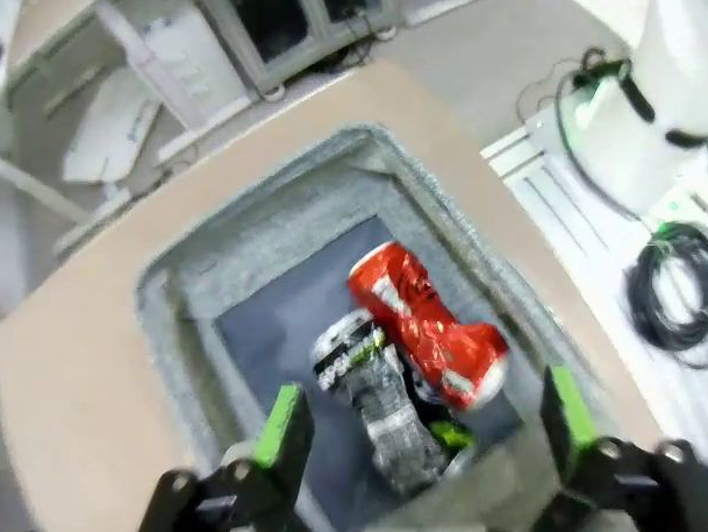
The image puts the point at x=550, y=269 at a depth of 0.314 m.
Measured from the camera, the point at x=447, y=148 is 0.357 m away.
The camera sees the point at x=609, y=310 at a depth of 0.418 m.
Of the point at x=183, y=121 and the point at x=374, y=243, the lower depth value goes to the point at x=374, y=243.
